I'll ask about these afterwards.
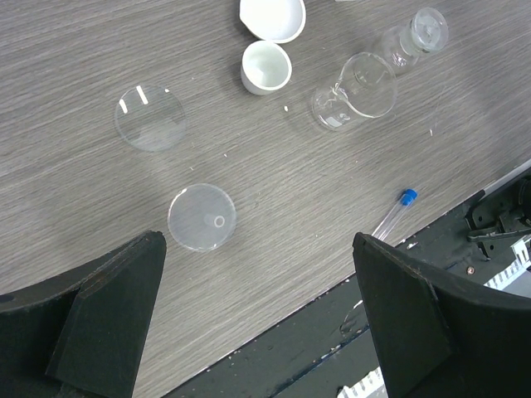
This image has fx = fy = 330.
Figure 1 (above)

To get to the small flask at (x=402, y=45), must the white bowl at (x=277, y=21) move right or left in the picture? Right
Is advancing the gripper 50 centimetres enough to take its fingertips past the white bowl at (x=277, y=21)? Yes
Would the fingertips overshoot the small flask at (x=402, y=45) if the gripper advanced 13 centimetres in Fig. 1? No
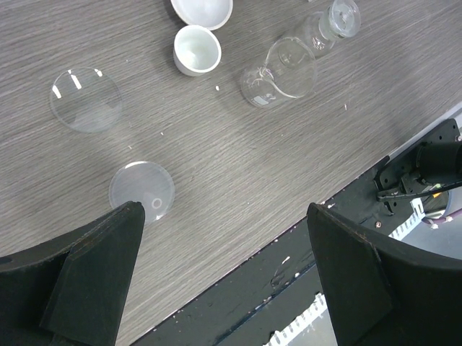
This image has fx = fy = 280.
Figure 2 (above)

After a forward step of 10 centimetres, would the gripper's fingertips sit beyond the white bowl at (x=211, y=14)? No
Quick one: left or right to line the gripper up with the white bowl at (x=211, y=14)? Left
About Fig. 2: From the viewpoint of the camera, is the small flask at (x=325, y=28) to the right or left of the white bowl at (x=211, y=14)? Right
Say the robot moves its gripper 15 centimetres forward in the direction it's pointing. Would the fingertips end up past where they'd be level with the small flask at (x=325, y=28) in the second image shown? No
